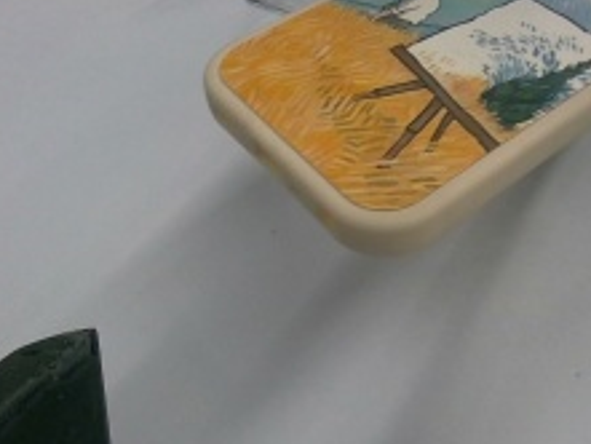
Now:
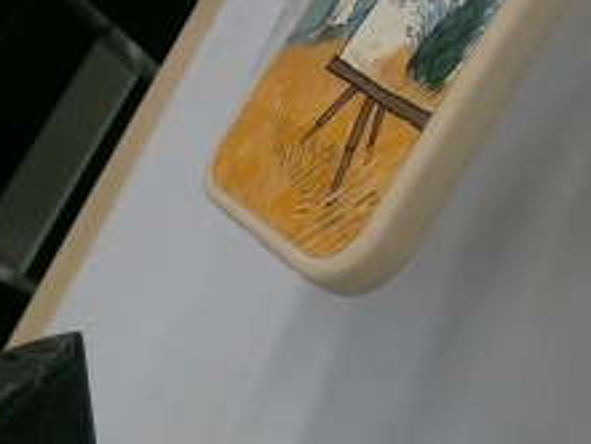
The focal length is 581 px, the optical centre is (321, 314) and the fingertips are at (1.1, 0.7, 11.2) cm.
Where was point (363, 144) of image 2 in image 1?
[427, 134]
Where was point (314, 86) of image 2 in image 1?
[373, 58]
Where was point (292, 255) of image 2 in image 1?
[325, 193]
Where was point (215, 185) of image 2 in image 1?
[223, 85]
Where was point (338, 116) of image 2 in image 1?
[401, 97]
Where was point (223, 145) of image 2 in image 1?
[237, 51]
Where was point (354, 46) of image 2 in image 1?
[425, 49]
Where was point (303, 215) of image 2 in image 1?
[347, 163]
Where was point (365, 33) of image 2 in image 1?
[438, 45]
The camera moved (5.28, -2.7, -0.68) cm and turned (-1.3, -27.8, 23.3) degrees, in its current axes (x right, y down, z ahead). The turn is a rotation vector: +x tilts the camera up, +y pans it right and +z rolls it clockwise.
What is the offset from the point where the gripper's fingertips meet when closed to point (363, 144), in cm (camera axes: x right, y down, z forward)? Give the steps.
Match in image 1: (427, 134)
Lens distortion: small
Corrected for the turn = (427, 134) rotated by (1.3, 27.8, -23.3) degrees = (657, -17)
Disparity in x = 657 - 363 = 294 px
Pixels from centre = 657 - 321 = 336 px
Depth = (focal length * move right - pixels from centre * move ahead) / disparity = (581 * 5.28 - 336 * (-0.68)) / 294 = (3067.68 - (-228.48)) / 294 = 3296.16 / 294 = 11.2 cm
Right of the camera = (x - centre x) * depth / focal length = (363 - 321) * 11.2 / 581 = 0.8 cm
Down from the camera = (y - centre y) * depth / focal length = (144 - 314) * 11.2 / 581 = -3.3 cm
Offset = (right, down, depth) - fingertips = (0.8, -3.3, 11.2) - (1.1, 0.7, 11.2) = (-0.3, -4.0, 0.0) cm
Between the fingers? no
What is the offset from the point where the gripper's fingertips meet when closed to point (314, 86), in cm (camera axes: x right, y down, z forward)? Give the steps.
Match in image 1: (373, 58)
Lens distortion: small
Corrected for the turn = (373, 58) rotated by (1.3, 27.8, -23.3) degrees = (554, -54)
Disparity in x = 554 - 314 = 240 px
Pixels from centre = 554 - 321 = 233 px
Depth = (focal length * move right - pixels from centre * move ahead) / disparity = (581 * 5.28 - 233 * (-0.68)) / 240 = (3067.68 - (-158.44)) / 240 = 3226.12 / 240 = 13.4 cm
Right of the camera = (x - centre x) * depth / focal length = (314 - 321) * 13.4 / 581 = -0.2 cm
Down from the camera = (y - centre y) * depth / focal length = (86 - 314) * 13.4 / 581 = -5.3 cm
Offset = (right, down, depth) - fingertips = (-0.2, -5.3, 13.4) - (1.1, 0.7, 11.2) = (-1.3, -6.0, 2.2) cm
Between the fingers? no
